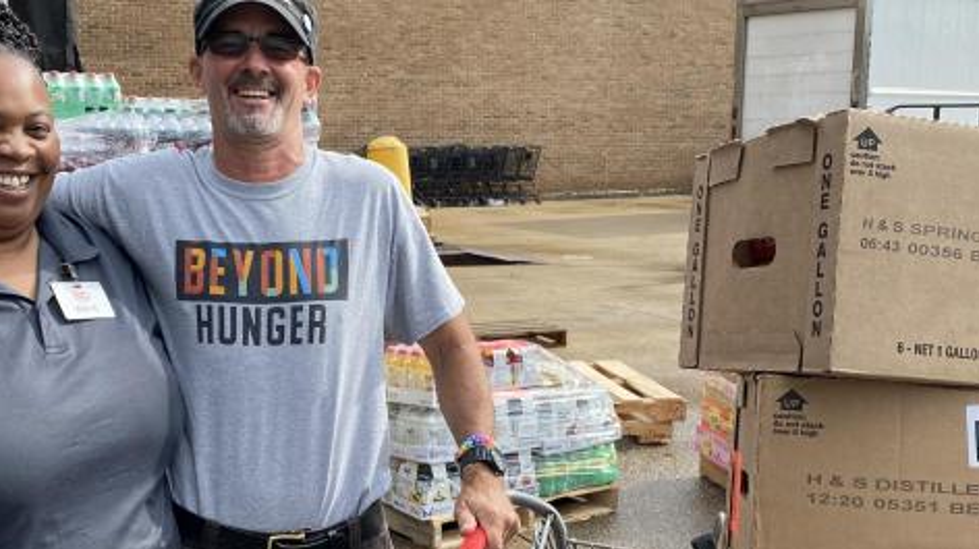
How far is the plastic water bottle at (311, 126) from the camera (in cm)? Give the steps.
Edges: (311, 101), (313, 146)
True size: about 16.2 cm
Apparent size = sqrt((313 - 311)^2 + (146 - 101)^2) = 45 px
Focal length: about 1180 px
Distance = focal length * true size / apparent size = 1180 * 16.2 / 45 = 424.8 cm
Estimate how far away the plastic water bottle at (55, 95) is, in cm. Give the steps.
Edges: (54, 71), (58, 118)
True size: about 22.0 cm
Apparent size = sqrt((58 - 54)^2 + (118 - 71)^2) = 47 px
Distance = focal length * true size / apparent size = 1180 * 22.0 / 47 = 552.3 cm
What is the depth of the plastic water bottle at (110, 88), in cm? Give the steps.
Edges: (110, 73), (112, 108)
True size: about 16.9 cm
Apparent size = sqrt((112 - 110)^2 + (108 - 73)^2) = 35 px
Distance = focal length * true size / apparent size = 1180 * 16.9 / 35 = 569.8 cm
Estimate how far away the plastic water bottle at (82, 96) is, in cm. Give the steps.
Edges: (81, 72), (81, 114)
True size: about 19.6 cm
Apparent size = 114 - 72 = 42 px
Distance = focal length * true size / apparent size = 1180 * 19.6 / 42 = 550.7 cm
